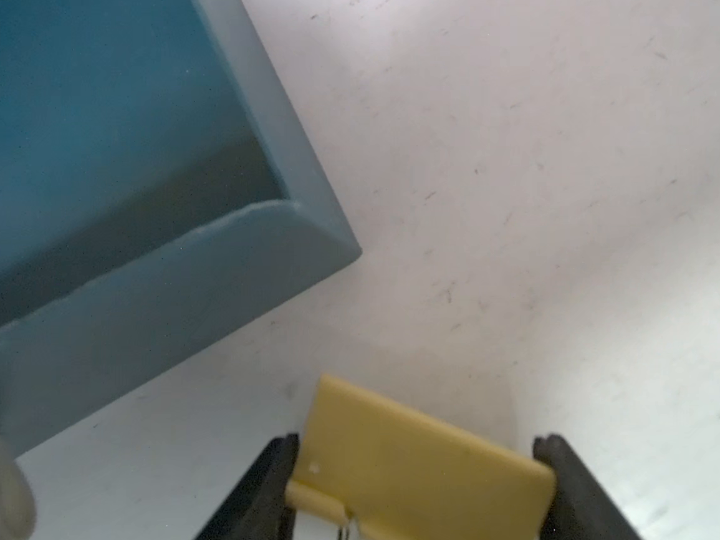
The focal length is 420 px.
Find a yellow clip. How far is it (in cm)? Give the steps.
Pixel: (437, 494)
Endpoints: (302, 438), (535, 537)
Apparent span = sqrt((535 - 302)^2 + (537 - 438)^2) = 253 px
Physical span ≈ 4.8 cm
Distance = focal length * physical span / apparent span = 420 * 4.8 / 253 = 8.0 cm
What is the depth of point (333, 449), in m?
0.09
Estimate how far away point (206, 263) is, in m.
0.07
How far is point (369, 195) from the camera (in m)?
0.13
